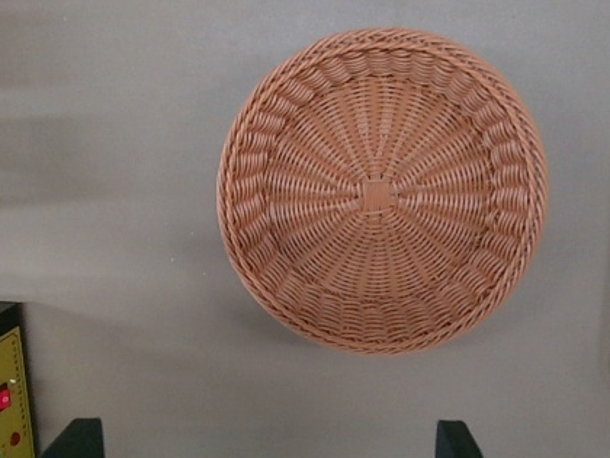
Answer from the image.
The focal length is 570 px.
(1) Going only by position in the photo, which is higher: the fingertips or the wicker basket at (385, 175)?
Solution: The wicker basket at (385, 175)
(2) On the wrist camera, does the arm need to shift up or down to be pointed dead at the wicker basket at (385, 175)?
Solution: Up
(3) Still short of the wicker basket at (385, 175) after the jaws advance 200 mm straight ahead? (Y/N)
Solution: Y
